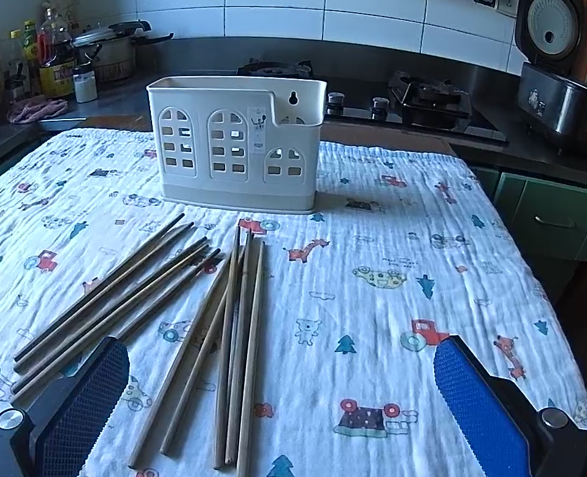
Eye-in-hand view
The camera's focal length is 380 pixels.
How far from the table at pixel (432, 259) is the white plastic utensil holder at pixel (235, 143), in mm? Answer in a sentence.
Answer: That's roughly 241 millimetres.
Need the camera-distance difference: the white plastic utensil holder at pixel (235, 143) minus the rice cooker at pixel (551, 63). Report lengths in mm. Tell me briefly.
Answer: Something like -497 millimetres.
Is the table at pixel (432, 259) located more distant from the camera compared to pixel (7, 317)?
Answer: Yes.
